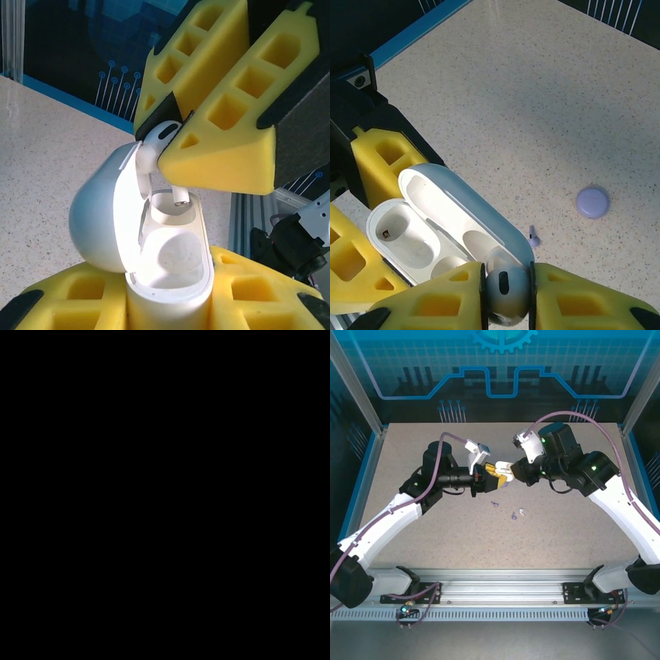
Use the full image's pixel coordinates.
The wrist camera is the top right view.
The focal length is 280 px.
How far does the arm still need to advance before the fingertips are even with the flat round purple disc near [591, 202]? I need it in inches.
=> 11.6 inches in the pointing direction.
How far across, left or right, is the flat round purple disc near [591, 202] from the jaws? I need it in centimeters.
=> It's 13.1 centimeters right.
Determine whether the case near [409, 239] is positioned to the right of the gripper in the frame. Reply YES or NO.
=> NO
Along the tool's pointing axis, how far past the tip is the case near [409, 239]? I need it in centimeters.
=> Something like 1.5 centimeters.
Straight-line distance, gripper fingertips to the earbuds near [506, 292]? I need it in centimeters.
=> About 1.5 centimeters straight-line.
